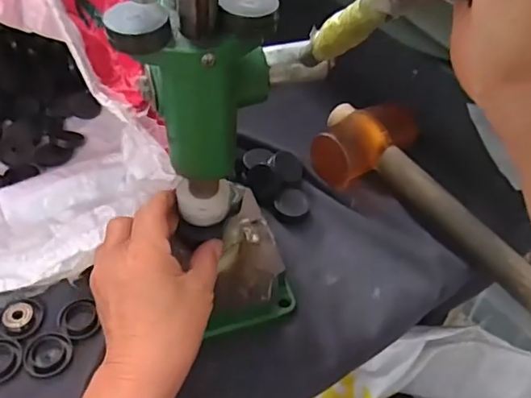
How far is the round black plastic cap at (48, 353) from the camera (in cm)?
39.5
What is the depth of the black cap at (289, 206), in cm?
50.2
